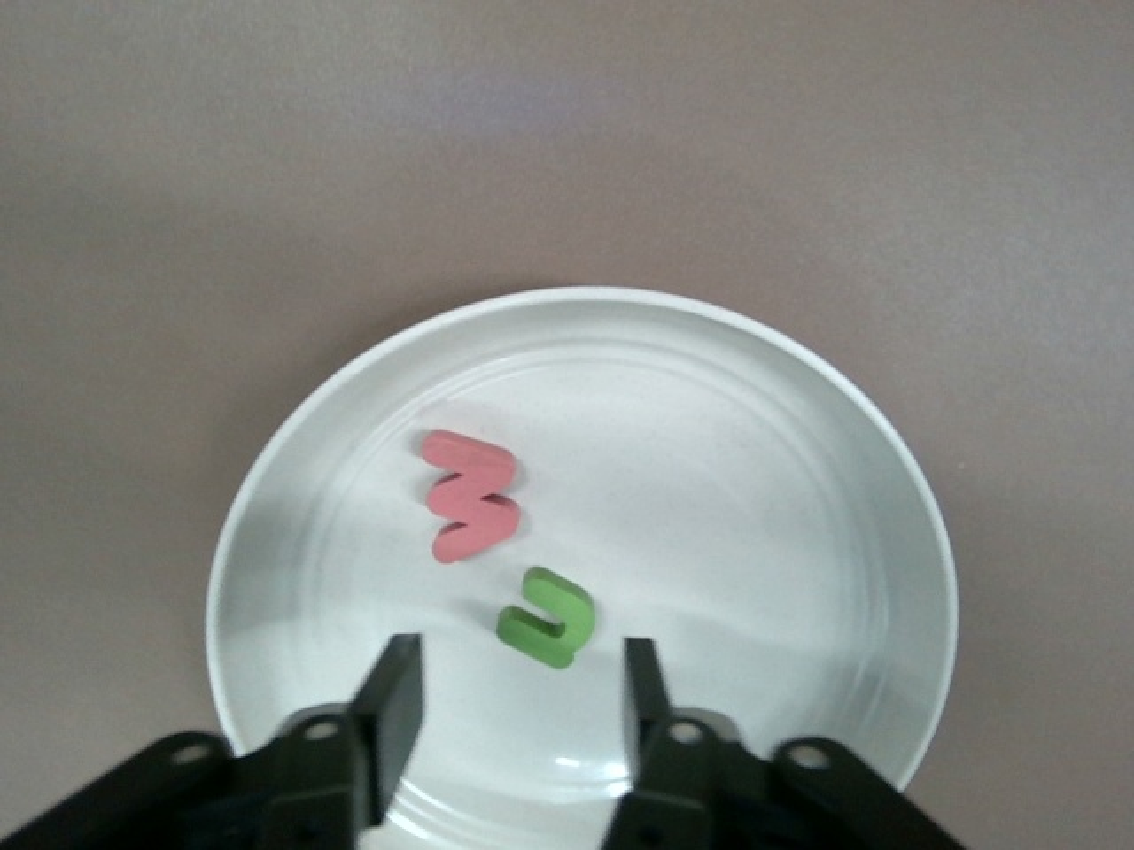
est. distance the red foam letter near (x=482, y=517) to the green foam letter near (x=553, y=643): 0.044 metres
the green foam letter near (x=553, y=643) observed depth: 0.199 metres
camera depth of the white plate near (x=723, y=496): 0.193 metres
